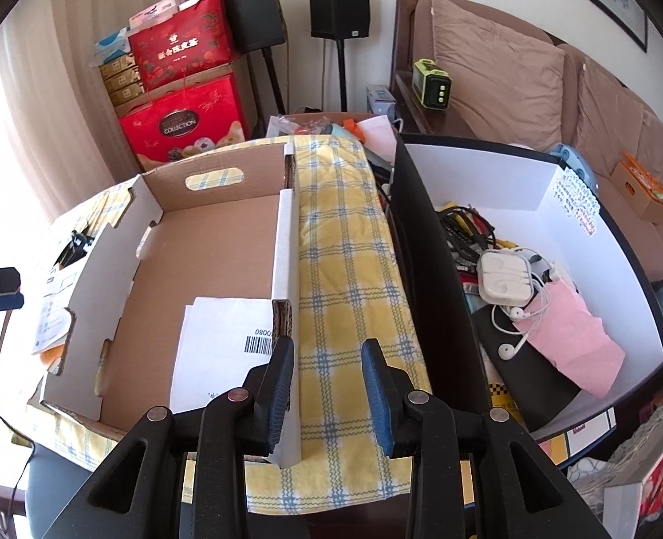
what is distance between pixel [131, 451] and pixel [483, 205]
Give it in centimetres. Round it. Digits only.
46
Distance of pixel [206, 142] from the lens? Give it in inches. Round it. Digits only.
24
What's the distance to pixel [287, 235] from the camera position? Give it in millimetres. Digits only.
160
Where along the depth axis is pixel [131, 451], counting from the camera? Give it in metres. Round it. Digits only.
0.04
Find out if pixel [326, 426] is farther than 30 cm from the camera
No.
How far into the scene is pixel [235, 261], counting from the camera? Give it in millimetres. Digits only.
227
